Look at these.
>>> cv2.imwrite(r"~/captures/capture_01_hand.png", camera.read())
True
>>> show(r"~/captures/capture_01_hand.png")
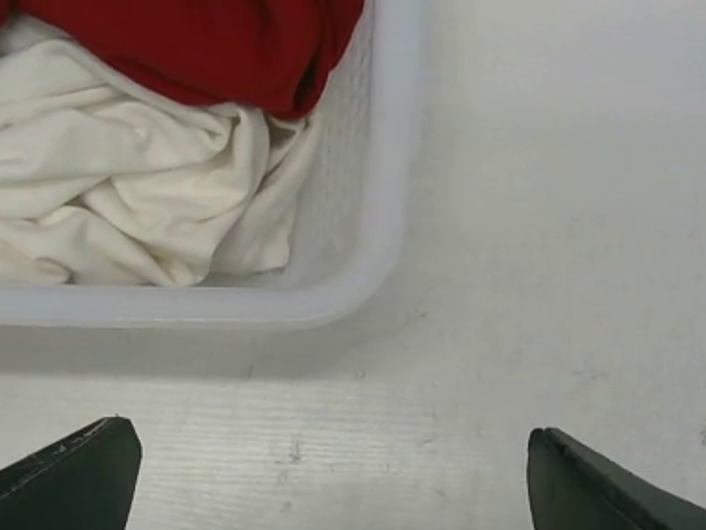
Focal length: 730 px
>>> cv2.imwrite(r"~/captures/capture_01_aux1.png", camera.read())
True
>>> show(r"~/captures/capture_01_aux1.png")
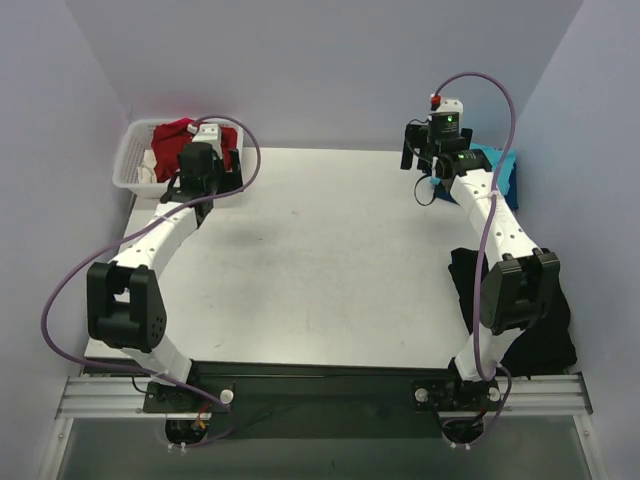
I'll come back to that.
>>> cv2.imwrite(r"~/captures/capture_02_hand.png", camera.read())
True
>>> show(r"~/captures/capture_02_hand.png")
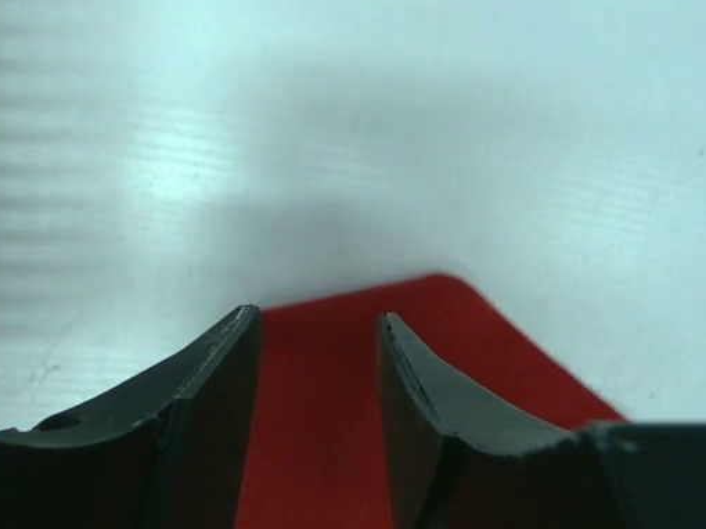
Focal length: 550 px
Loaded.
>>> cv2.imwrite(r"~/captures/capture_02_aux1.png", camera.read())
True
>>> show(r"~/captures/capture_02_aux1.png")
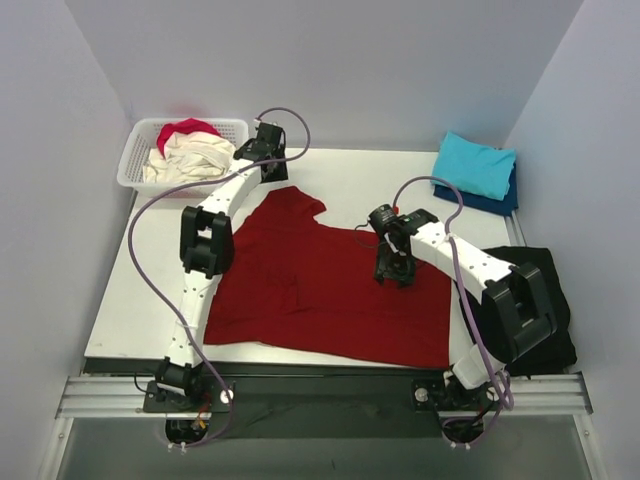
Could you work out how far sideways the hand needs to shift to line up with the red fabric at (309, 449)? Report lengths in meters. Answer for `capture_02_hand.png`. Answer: About 0.004 meters to the left.
